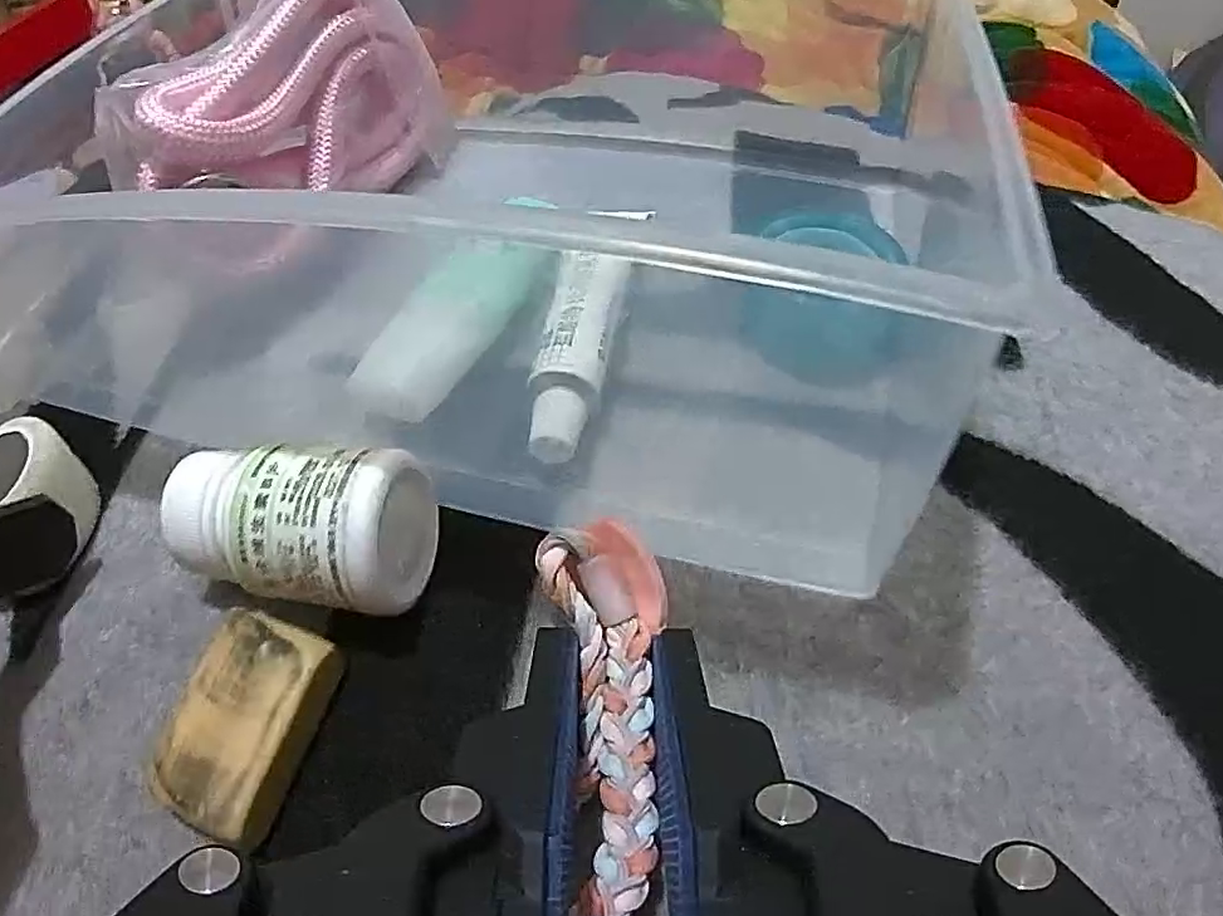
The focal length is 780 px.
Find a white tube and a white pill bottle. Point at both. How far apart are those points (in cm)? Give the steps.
White tube: pixel (573, 347), depth ≈ 10.3 cm
White pill bottle: pixel (298, 527), depth ≈ 12.0 cm
Offset across the image ≈ 5.3 cm
Depth offset = 12.0 − 10.3 = 1.7 cm
Total distance = √(offset across the image² + depth offset²) = √(5.3² + 1.7²) = 5.6 cm
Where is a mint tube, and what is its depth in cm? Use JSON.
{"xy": [441, 329], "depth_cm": 10.7}
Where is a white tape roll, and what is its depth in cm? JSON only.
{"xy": [23, 486], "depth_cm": 13.5}
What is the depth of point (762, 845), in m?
0.071
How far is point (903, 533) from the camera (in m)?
0.115
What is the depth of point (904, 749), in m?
0.115
